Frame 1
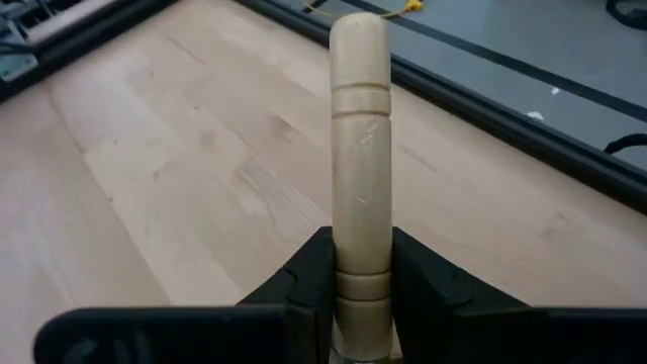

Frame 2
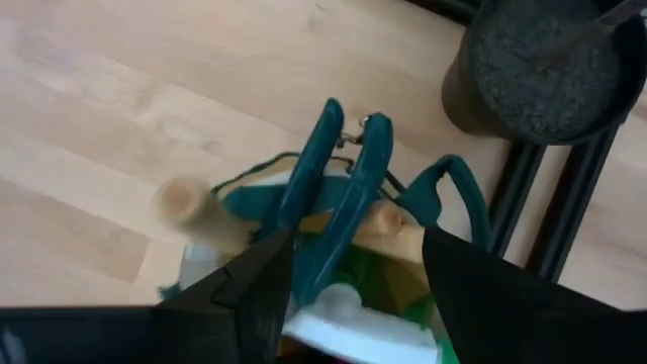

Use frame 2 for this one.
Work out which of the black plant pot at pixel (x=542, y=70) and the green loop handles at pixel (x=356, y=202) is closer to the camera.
the green loop handles
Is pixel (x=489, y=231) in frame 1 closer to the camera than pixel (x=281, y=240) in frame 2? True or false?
false
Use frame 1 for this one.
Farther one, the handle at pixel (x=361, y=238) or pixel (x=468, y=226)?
pixel (x=468, y=226)
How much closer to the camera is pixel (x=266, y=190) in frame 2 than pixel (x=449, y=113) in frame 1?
14.7 cm
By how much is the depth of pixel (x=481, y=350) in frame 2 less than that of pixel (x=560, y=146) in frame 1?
18.6 cm
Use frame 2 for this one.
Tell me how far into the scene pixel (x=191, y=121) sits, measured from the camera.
30.7 cm
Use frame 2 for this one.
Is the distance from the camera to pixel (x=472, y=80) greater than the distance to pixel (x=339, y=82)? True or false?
false
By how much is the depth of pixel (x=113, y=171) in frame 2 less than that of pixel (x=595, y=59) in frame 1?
112.3 cm
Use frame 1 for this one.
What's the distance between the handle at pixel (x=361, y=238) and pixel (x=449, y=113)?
27.0 cm
